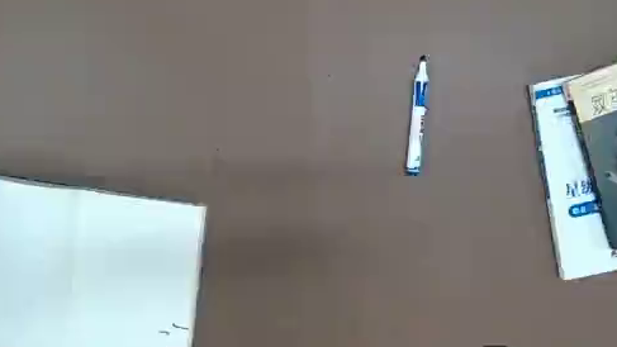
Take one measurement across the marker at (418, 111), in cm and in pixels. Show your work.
Physical span ≈ 13.7 cm
Edges: (412, 175), (424, 55)
Span in pixels = √((424 - 412)² + (175 - 55)²) = 121 px
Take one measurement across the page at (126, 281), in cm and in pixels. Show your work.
Physical span ≈ 14.3 cm
Edges: (74, 277), (196, 287)
Span in pixels = √((196 - 74)² + (287 - 277)²) = 122 px
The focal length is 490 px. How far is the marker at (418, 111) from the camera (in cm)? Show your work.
Distance = focal length × physical span / span in pixels = 490 × 13.7 / 121 = 55.5 cm
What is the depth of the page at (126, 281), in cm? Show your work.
Distance = focal length × physical span / span in pixels = 490 × 14.3 / 122 = 57.4 cm
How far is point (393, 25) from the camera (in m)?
0.558
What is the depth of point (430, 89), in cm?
56.8
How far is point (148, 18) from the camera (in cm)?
54.8
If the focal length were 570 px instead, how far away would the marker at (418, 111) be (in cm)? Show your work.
Distance = focal length × physical span / span in pixels = 570 × 13.7 / 121 = 64.5 cm
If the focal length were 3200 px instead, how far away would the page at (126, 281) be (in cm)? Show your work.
Distance = focal length × physical span / span in pixels = 3200 × 14.3 / 122 = 375.1 cm
